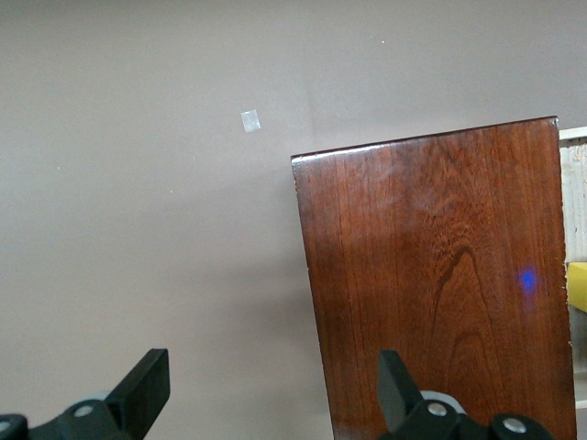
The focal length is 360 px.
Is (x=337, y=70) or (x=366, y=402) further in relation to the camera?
(x=337, y=70)

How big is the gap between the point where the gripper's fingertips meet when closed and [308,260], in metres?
0.194

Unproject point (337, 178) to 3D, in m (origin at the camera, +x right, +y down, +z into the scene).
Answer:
(0.040, -0.044, 0.343)

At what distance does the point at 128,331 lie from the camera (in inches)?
23.24

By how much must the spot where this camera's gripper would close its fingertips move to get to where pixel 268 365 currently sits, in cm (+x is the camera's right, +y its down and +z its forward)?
(-3.7, 17.4, 42.8)

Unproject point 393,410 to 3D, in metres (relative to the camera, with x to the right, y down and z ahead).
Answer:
(0.034, 0.066, 0.126)

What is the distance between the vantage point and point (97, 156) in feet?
1.813

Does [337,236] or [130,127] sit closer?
[337,236]

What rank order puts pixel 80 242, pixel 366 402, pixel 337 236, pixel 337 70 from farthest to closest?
pixel 80 242, pixel 337 70, pixel 366 402, pixel 337 236

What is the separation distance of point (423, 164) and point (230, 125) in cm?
31.5

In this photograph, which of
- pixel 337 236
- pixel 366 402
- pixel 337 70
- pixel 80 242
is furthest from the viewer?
pixel 80 242

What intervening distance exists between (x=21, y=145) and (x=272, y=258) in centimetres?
43.3

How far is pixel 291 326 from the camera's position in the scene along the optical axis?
0.582 meters

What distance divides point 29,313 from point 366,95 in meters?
0.652

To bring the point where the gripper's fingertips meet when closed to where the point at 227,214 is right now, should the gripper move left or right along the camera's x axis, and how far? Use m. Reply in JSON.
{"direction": "left", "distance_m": 0.097}

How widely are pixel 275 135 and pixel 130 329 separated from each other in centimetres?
39.9

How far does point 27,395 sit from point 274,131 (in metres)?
0.619

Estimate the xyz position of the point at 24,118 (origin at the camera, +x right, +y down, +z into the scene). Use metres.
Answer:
(-0.423, -0.164, 0.547)

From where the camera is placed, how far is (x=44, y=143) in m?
0.552

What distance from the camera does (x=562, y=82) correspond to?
20.58 inches

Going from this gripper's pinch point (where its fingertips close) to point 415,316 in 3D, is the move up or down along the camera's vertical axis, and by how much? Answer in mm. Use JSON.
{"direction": "down", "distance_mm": 32}

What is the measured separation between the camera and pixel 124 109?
54.2cm

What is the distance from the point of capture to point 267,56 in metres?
0.527

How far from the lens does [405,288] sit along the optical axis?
356 mm

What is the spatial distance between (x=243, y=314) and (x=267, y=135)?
0.290 meters

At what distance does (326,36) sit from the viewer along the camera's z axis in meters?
0.522
